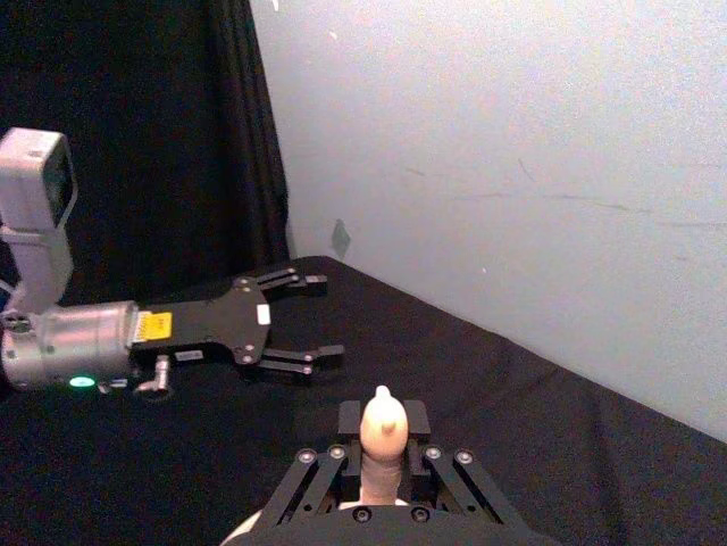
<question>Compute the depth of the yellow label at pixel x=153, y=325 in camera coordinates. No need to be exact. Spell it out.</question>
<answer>thirty-two centimetres</answer>
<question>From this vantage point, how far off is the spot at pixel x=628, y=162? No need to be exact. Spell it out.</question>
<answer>thirty-six centimetres</answer>
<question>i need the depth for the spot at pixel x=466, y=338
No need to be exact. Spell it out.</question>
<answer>fifty-four centimetres</answer>
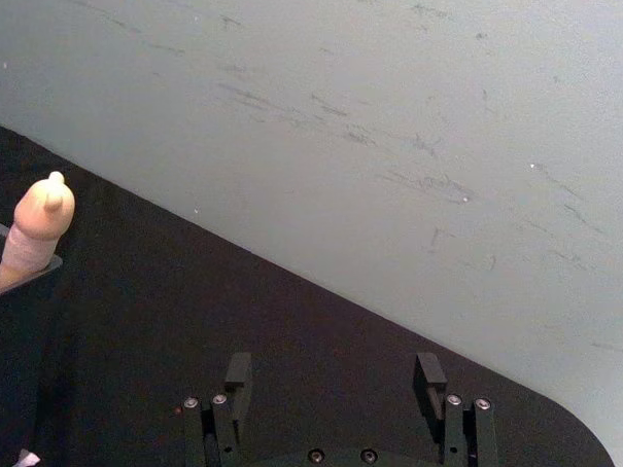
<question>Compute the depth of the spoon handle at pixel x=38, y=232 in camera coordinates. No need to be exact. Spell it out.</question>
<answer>fourteen centimetres</answer>
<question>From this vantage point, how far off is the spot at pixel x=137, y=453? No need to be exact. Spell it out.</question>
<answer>twenty-five centimetres</answer>
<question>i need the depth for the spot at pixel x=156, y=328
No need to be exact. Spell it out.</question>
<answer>thirty-three centimetres</answer>
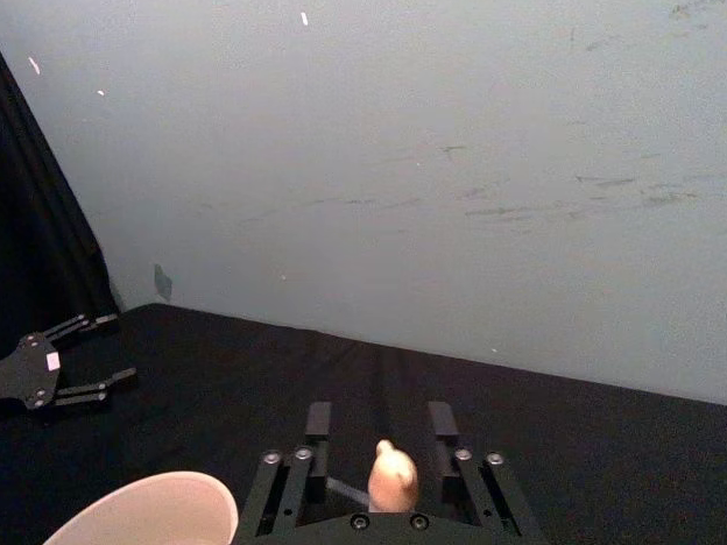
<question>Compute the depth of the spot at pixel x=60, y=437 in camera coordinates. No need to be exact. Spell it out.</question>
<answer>fifty-one centimetres</answer>
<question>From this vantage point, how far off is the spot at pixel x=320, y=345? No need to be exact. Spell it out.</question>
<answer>fifty-eight centimetres</answer>
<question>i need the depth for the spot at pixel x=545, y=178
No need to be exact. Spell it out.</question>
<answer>thirty-seven centimetres</answer>
